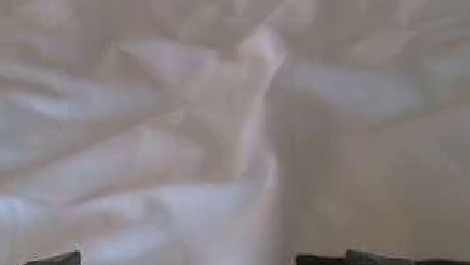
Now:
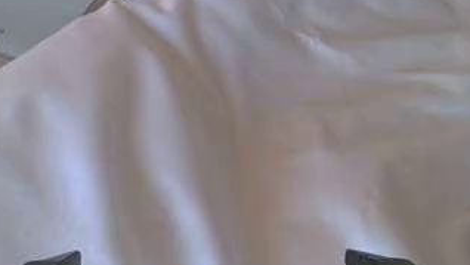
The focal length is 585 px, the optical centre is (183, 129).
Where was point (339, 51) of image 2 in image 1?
[11, 192]
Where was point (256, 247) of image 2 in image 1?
out of view
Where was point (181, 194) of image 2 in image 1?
out of view
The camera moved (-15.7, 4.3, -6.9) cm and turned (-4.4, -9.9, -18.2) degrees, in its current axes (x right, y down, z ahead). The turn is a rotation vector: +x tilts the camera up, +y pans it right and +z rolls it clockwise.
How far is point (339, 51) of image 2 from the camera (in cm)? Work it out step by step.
Match in image 1: (11, 192)
Lens distortion: small
Without the rotation = (11, 192) rotated by (4.4, 9.9, 18.2) degrees = (112, 107)
Disparity in x = 112 − 339 = -227 px
Pixels from centre = 112 − 183 = -71 px
Depth = (focal length × move right − pixels from centre × move ahead) / disparity = (585 × (-15.7) − (-71) × (-6.9)) / (-227) = (-9184.5 − 489.9) / (-227) = -9674.4 / (-227) = 42.6 cm
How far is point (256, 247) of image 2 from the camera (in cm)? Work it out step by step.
Match in image 1: out of view, so can't triangulate
Depth ≈ 26.8 cm
